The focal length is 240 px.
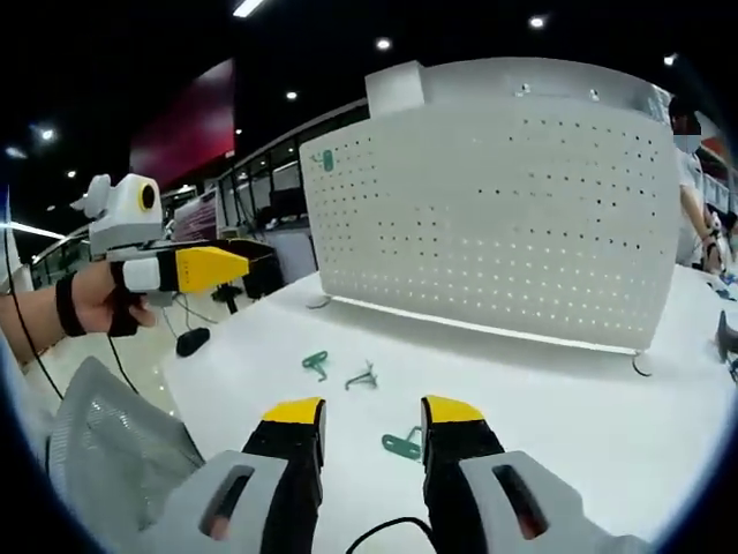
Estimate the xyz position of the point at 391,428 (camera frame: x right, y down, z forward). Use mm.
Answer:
(21, 162, 240)

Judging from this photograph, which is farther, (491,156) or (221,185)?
(221,185)

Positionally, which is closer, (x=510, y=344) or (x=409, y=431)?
(x=409, y=431)

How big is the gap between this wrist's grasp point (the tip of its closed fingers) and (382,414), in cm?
16.7

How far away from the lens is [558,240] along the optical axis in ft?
0.86

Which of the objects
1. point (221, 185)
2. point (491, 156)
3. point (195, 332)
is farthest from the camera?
point (221, 185)

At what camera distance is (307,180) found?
0.49 meters

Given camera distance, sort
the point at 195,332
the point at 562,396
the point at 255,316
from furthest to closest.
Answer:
the point at 255,316 → the point at 195,332 → the point at 562,396

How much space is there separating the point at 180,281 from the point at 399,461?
24.5 centimetres

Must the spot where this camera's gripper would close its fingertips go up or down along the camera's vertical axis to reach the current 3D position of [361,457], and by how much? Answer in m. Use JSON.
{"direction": "down", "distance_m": 0.124}

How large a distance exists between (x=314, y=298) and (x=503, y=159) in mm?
518

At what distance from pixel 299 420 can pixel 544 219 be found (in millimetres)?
351

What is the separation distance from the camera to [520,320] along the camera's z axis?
0.34 m

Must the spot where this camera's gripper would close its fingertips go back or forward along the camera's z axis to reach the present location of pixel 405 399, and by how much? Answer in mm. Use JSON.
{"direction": "forward", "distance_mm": 152}

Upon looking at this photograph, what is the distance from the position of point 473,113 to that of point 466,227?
0.17 metres

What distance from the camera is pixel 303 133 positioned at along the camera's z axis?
12.445 feet

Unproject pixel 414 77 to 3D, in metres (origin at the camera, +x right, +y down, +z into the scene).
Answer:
(0.464, -2.304, 1.950)

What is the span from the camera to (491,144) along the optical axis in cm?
26.6

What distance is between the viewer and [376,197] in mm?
411

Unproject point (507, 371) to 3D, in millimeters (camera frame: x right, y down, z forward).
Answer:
(189, 120, 289)

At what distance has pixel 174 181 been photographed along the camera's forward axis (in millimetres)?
544

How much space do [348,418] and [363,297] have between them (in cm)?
29.4

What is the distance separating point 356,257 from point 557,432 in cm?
45.3

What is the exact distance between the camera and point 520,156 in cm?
25.0

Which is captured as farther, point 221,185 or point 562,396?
point 221,185

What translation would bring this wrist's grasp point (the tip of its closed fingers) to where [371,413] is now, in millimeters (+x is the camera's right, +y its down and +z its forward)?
(-12, 99, 137)

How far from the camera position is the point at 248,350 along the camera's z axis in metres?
0.41
